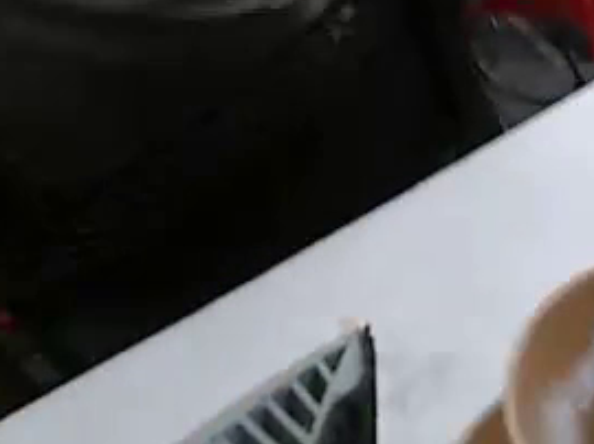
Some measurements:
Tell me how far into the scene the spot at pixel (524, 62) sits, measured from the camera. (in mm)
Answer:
1236 millimetres
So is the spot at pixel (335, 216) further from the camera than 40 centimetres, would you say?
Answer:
Yep
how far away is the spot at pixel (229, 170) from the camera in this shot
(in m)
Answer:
0.657 metres
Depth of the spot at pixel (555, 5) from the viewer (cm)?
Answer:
121.9 centimetres
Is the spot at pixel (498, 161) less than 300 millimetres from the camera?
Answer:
Nope
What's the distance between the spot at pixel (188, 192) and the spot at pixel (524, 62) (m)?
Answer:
0.704 metres
